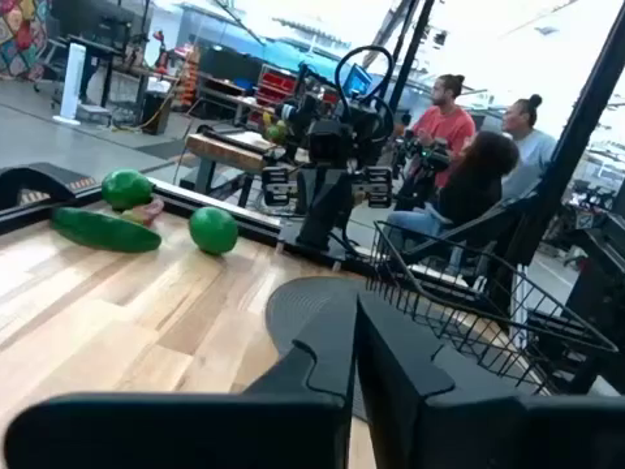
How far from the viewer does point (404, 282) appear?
76.5 centimetres

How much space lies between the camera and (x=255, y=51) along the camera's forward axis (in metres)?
5.021

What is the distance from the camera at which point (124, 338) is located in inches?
15.64

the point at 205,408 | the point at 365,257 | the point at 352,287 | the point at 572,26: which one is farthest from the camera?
the point at 572,26

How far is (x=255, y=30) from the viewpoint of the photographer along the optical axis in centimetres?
496.9

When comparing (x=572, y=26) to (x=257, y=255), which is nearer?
(x=257, y=255)

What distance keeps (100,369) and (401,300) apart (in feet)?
1.573

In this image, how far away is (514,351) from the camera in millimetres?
607

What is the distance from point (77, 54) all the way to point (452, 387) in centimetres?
601.8

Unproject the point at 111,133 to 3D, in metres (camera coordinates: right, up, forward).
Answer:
(-2.419, 1.214, 5.124)

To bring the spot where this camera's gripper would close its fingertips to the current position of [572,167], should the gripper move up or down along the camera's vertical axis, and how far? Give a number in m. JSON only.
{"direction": "up", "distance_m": 0.132}

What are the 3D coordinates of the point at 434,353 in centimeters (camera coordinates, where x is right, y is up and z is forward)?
(2.1, -2.0, 7.0)

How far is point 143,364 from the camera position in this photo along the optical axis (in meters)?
0.372

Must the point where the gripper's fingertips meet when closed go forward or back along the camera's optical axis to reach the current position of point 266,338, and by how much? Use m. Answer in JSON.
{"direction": "forward", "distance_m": 0.363}

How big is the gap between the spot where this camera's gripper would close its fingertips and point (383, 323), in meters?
0.026

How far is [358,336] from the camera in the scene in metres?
0.086

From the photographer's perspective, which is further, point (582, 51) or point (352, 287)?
point (582, 51)

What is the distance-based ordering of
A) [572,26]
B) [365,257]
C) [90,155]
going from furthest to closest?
[572,26]
[90,155]
[365,257]

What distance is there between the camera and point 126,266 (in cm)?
53.1

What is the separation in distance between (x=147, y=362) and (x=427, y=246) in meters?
0.521

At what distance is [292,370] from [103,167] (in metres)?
4.142

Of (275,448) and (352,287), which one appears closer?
(275,448)

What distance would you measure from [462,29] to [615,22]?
468.4 centimetres

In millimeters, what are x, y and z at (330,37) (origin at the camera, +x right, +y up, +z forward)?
(204, 2253, 4818)

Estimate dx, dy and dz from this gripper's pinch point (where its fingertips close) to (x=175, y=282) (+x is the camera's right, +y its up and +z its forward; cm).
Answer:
(-18.4, -4.0, 42.1)

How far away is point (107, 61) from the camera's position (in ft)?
17.210

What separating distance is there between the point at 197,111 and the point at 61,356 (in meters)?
5.471
